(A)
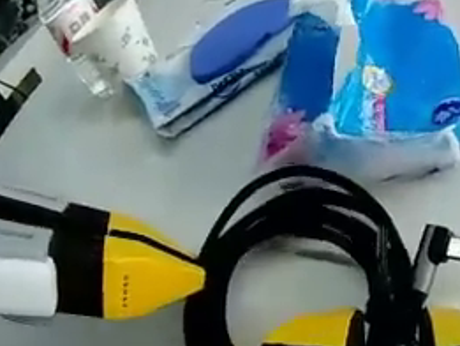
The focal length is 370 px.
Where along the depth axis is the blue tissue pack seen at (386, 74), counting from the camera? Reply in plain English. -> The blue tissue pack seen at (386, 74) sits 16.4 centimetres from the camera.
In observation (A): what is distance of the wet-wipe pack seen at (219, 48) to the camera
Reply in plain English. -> The estimated depth of the wet-wipe pack seen at (219, 48) from the camera is 30.4 centimetres.
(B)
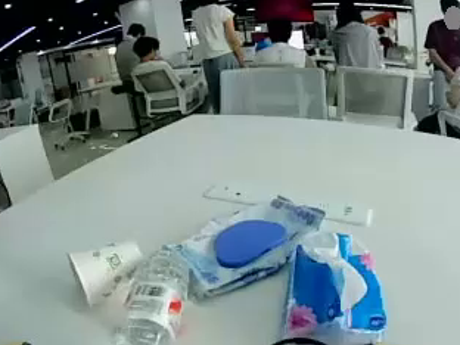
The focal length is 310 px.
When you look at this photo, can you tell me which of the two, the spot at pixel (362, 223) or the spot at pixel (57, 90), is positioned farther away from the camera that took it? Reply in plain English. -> Seen from the camera, of the spot at pixel (362, 223) and the spot at pixel (57, 90) the further one is the spot at pixel (57, 90).
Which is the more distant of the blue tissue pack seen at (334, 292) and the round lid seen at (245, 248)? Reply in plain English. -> Measured from the camera, the farther of the blue tissue pack seen at (334, 292) and the round lid seen at (245, 248) is the round lid.
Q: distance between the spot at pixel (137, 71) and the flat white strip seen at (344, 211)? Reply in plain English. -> The distance separating the spot at pixel (137, 71) and the flat white strip seen at (344, 211) is roughly 288.2 centimetres.
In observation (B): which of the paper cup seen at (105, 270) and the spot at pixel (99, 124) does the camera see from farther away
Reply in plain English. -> Given the paper cup seen at (105, 270) and the spot at pixel (99, 124), the farther one from the lens is the spot at pixel (99, 124).
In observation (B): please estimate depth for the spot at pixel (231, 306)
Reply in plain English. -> The estimated depth of the spot at pixel (231, 306) from the camera is 33.2 centimetres.
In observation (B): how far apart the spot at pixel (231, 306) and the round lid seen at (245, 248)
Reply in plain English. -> The distance of the spot at pixel (231, 306) from the round lid seen at (245, 248) is about 9.5 centimetres.
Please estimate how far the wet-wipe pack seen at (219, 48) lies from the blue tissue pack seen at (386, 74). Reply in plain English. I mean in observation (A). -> Going straight from the wet-wipe pack seen at (219, 48) to the blue tissue pack seen at (386, 74) covers 17.3 centimetres.
